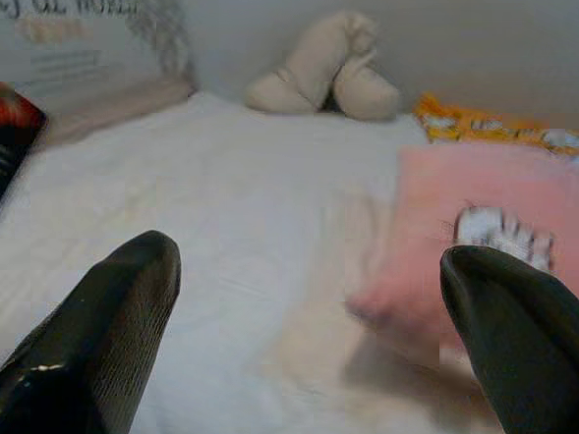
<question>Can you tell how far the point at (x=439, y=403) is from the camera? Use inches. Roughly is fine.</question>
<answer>The depth is 13 in.</answer>
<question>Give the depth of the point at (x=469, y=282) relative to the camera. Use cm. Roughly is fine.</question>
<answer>Somewhere near 9 cm.</answer>
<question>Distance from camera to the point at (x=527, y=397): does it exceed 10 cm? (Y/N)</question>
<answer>N</answer>
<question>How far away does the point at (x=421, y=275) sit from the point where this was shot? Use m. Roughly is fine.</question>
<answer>Its depth is about 0.30 m.</answer>
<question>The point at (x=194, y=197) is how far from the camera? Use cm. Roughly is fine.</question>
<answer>64 cm, roughly.</answer>
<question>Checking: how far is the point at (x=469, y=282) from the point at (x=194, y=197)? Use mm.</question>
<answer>Around 588 mm.</answer>
